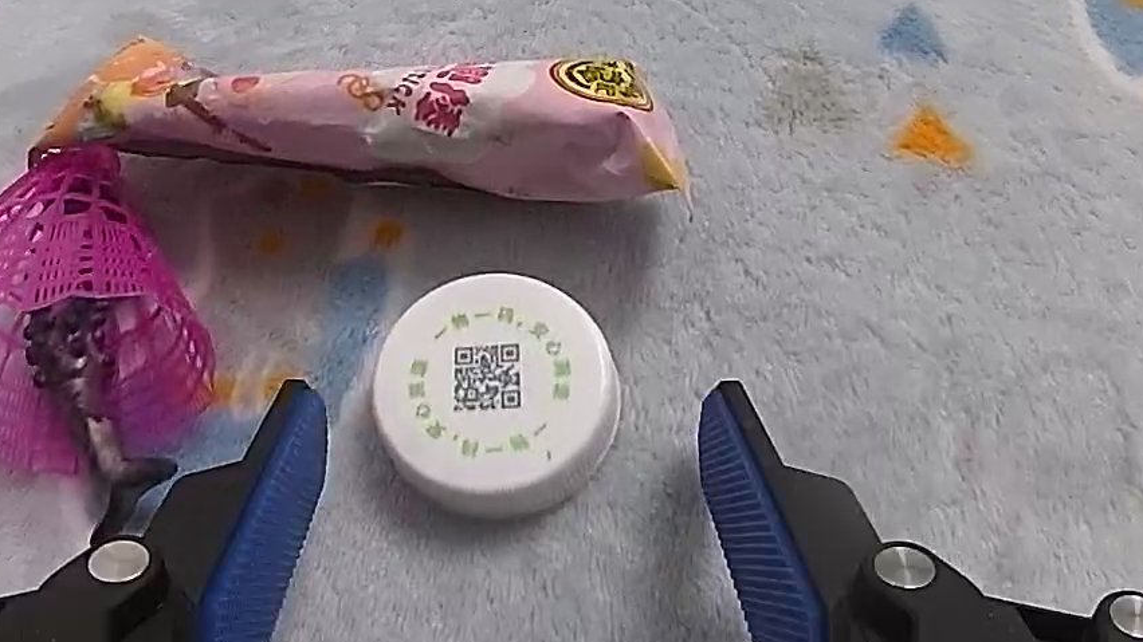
Discarding the one that sits lower in the picture, which of the pink wrapper or the white cap at x=495, y=379 is kept?
Answer: the pink wrapper
Using top-left origin pixel coordinates, which of the pink wrapper or the white cap at x=495, y=379 has the minimum vertical coordinate?
Answer: the pink wrapper
